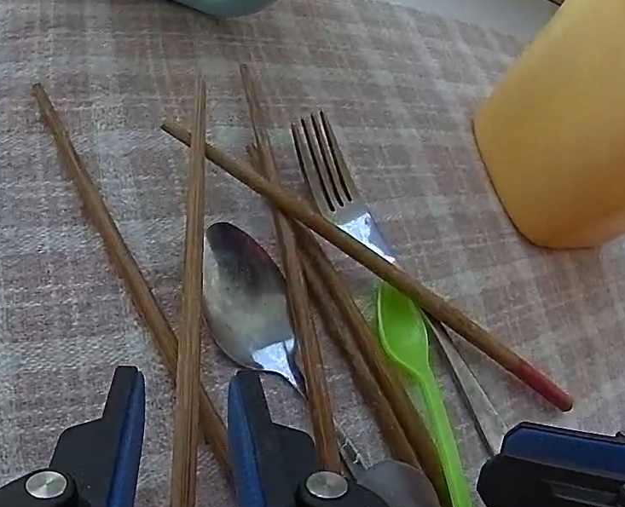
Say the depth of the green plastic spoon @ (x=407, y=332). -> about 7.8 inches
Is the orange-yellow tub @ (x=607, y=115) nearer to the camera than the metal spoon @ (x=245, y=294), or the other way round? -> the metal spoon
Estimate the real-world distance between the green plastic spoon @ (x=407, y=332) and the metal fork @ (x=330, y=175). -> about 2.8 inches
Range to the metal fork @ (x=330, y=175)? -> about 8.5 inches
